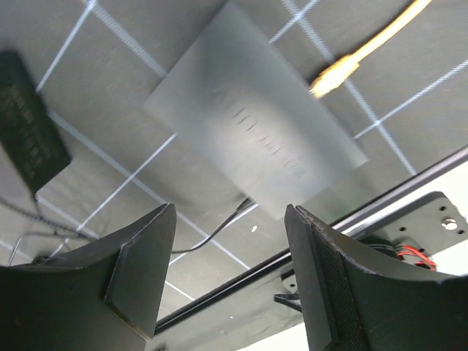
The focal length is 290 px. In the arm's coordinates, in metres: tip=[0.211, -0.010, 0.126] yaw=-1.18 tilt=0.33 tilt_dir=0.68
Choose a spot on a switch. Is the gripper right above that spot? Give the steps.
Switch: at (257, 140)
Going straight down, the gripper lands at: (243, 135)
Error right in the image ≈ 0.012 m
Error up in the image ≈ -0.003 m
Image right, in the arm's axes = (cos(yaw), sin(yaw)) = (cos(-1.18), sin(-1.18)) = (0.381, -0.925)
Image up, in the arm's axes = (-sin(yaw), cos(yaw)) = (0.925, 0.381)
Move = error right * image right + error up * image up = 0.012 * (0.381, -0.925) + (-0.003) * (0.925, 0.381) = (0.002, -0.012) m
Target = tip + move = (0.211, -0.010) + (0.002, -0.012) = (0.213, -0.022) m
Length of the move = sqrt(0.002^2 + (-0.012)^2) = 0.012 m
Lined up (within 0.02 m)? 0.012 < 0.02, so yes
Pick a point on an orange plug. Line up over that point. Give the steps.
Orange plug: at (333, 76)
Going straight down, the gripper lands at: (243, 135)
Error right in the image ≈ 0.065 m
Error up in the image ≈ 0.046 m
Image right, in the arm's axes = (cos(yaw), sin(yaw)) = (cos(-1.18), sin(-1.18)) = (0.381, -0.925)
Image up, in the arm's axes = (-sin(yaw), cos(yaw)) = (0.925, 0.381)
Move = error right * image right + error up * image up = 0.065 * (0.381, -0.925) + 0.046 * (0.925, 0.381) = (0.067, -0.043) m
Target = tip + move = (0.211, -0.010) + (0.067, -0.043) = (0.278, -0.053) m
Length of the move = sqrt(0.067^2 + (-0.043)^2) = 0.080 m
Already lined up (within 0.02 m)? 0.080 >= 0.02, so no
